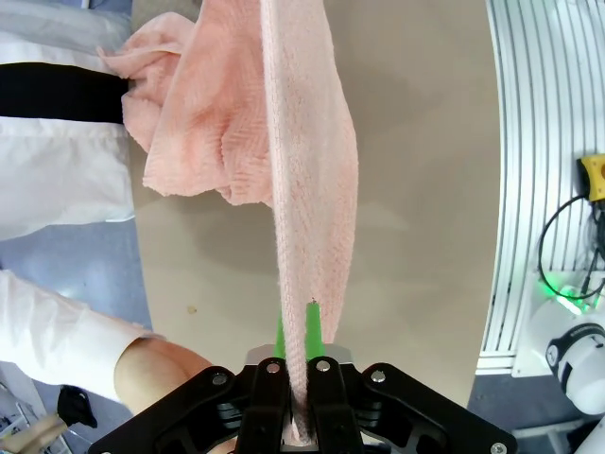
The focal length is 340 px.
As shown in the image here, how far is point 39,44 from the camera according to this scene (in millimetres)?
323

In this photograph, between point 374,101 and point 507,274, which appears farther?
point 507,274

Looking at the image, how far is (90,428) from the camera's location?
2176mm

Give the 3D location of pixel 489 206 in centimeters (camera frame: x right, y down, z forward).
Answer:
(26.3, -3.6, 43.1)

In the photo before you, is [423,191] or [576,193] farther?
[576,193]

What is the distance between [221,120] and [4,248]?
9.287 feet

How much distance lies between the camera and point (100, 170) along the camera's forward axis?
489 mm

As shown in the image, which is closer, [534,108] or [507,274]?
[534,108]

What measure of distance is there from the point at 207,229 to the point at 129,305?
151.9cm

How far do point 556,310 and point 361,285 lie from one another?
398 millimetres

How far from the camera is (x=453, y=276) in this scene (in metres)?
0.46

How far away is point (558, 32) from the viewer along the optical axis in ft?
1.43

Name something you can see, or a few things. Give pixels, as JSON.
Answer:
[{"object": "towel", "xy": [308, 188]}]

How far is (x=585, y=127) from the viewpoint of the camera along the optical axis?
0.47 m

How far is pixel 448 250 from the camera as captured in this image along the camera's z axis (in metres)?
0.46

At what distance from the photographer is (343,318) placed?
1.687ft

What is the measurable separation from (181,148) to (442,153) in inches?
14.30

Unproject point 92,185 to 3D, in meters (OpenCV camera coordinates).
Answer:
(-0.338, -0.076, 0.480)
